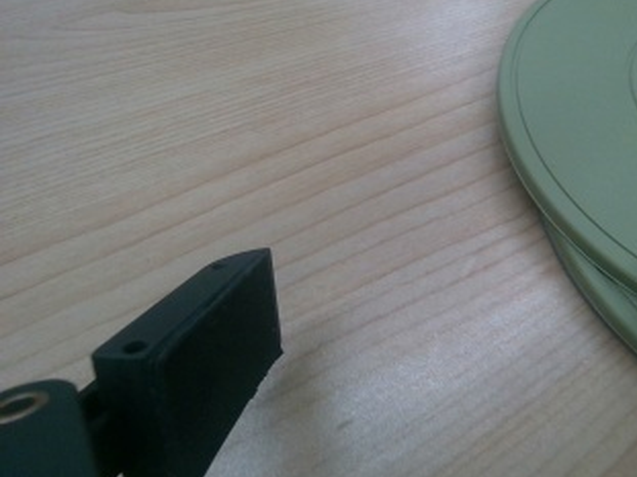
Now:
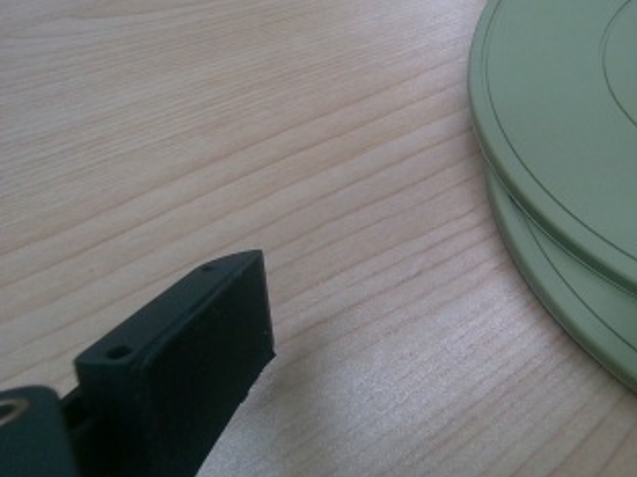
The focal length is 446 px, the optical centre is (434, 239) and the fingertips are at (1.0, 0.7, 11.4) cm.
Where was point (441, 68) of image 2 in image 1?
[468, 81]
